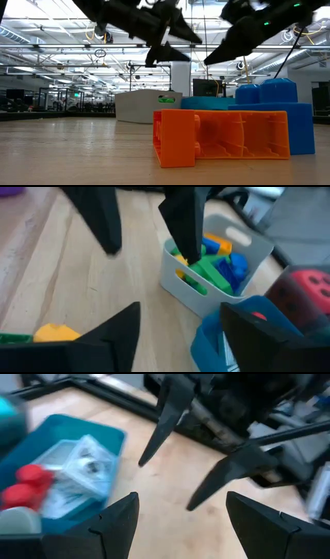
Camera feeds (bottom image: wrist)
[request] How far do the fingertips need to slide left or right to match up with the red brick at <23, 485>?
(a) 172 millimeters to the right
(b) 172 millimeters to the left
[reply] b
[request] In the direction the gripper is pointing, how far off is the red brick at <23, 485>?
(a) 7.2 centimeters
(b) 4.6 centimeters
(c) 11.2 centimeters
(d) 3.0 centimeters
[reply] a
